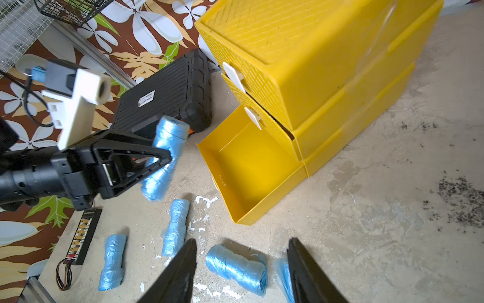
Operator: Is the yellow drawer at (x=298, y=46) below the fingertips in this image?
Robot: No
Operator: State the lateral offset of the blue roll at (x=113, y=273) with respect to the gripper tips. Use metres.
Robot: Left 0.285 metres
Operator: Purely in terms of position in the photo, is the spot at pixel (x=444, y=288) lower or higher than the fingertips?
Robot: Lower
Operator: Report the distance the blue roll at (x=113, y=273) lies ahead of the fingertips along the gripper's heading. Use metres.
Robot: 0.160 metres
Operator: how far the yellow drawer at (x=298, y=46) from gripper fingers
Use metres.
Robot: 0.135 metres
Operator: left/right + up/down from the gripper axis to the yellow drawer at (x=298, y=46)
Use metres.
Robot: Right 0.042 metres and up 0.096 metres
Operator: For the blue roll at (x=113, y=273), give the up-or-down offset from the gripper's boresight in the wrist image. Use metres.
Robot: Down 0.307 metres
